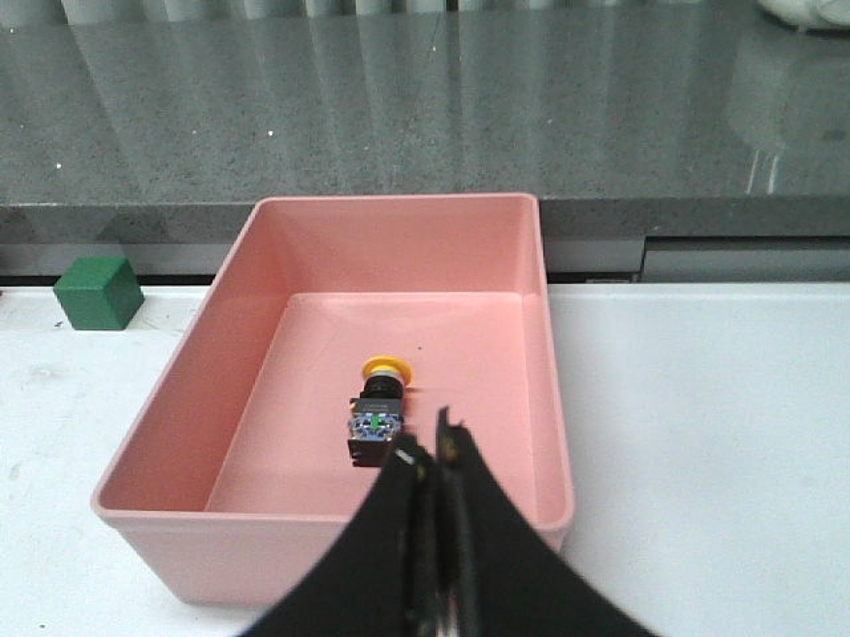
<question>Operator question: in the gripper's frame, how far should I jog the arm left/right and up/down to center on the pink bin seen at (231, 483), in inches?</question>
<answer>5.3 inches left, 7.9 inches down</answer>
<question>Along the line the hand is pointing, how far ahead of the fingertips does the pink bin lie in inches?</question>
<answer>10.9 inches</answer>
